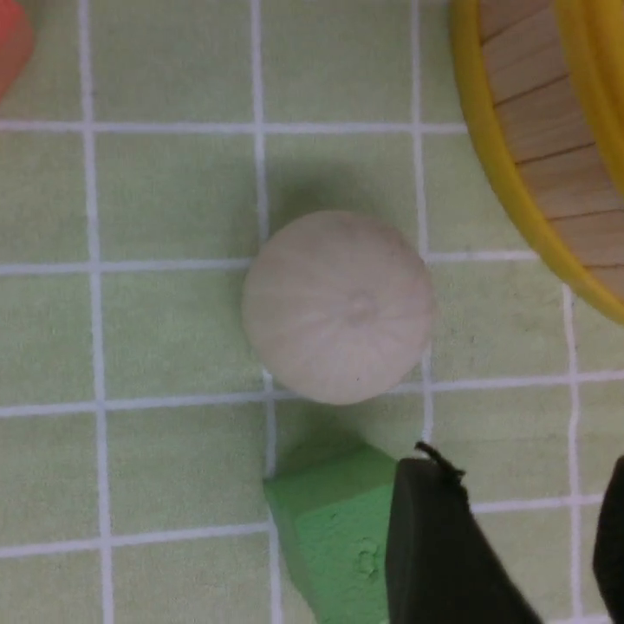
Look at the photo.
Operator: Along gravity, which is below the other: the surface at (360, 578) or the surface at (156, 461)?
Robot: The surface at (156, 461)
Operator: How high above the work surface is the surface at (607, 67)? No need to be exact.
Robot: 6 cm
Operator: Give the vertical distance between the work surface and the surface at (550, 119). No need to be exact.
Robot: 3 cm
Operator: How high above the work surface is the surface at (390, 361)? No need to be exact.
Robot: 3 cm
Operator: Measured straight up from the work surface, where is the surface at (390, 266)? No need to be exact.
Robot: 3 cm
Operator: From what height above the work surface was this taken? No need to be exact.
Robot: 22 cm
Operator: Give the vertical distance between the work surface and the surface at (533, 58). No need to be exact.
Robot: 3 cm
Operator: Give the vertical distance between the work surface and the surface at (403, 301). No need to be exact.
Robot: 3 cm
